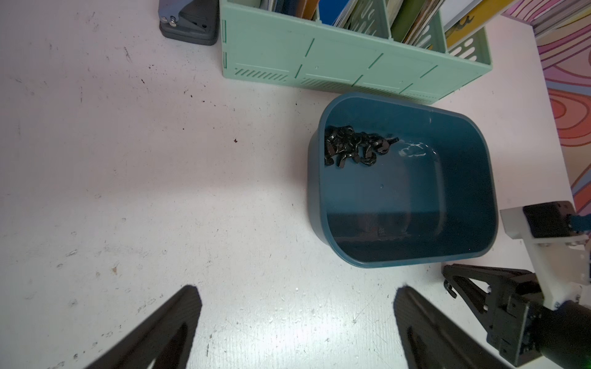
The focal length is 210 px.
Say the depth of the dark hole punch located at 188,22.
Approx. 21.7 cm.

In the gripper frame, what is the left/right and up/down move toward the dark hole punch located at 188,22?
Left 11.4 cm, up 13.0 cm.

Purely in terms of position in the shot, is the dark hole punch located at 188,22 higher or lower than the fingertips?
Higher.

